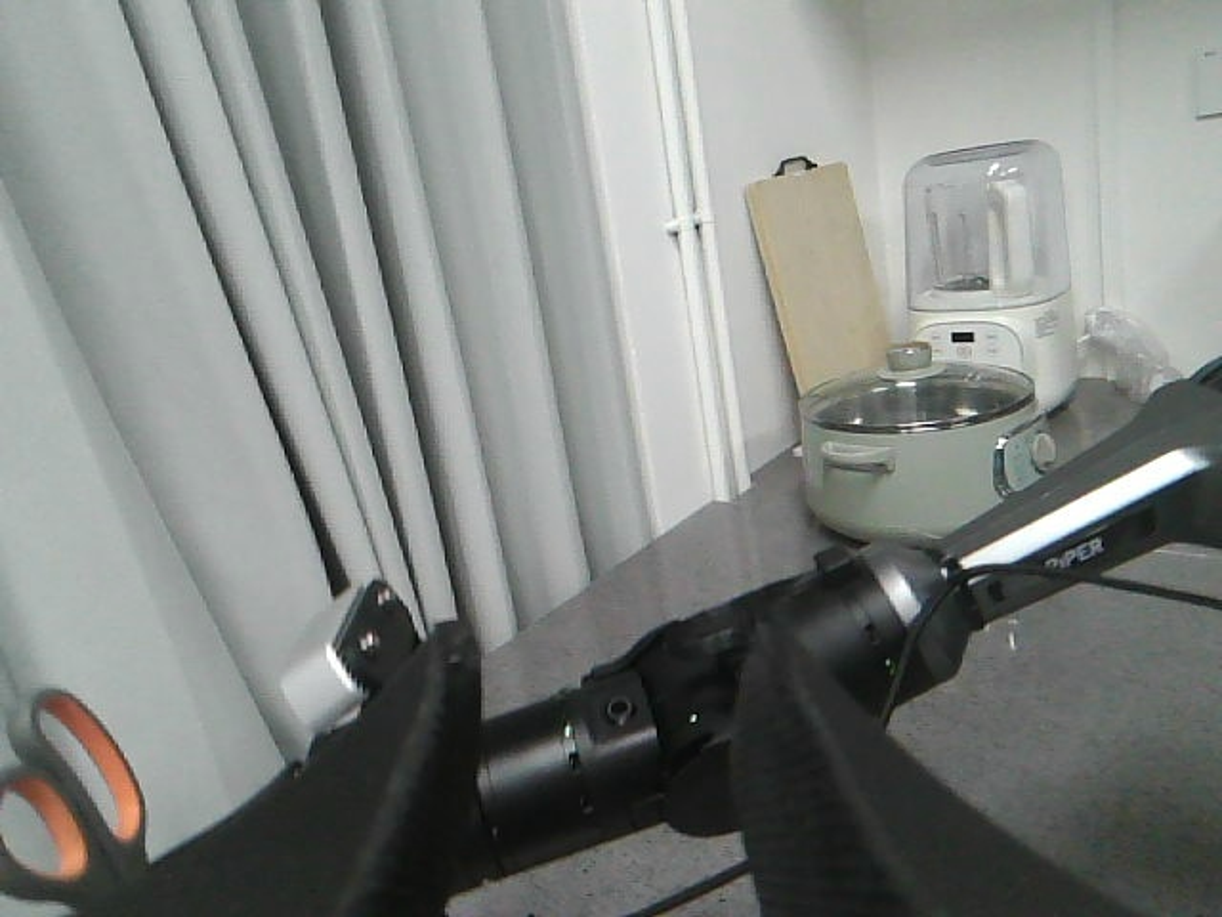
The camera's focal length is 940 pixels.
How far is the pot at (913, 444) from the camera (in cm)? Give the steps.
True size ≈ 25.3 cm
Edge pixels: (808, 499), (1032, 383)
Apparent size = √((1032 - 808)² + (499 - 383)²) = 252 px
Depth = focal length × true size / apparent size = 940 × 25.3 / 252 = 94.4 cm
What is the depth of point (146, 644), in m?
0.643
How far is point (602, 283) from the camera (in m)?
1.035
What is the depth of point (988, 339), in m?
1.244
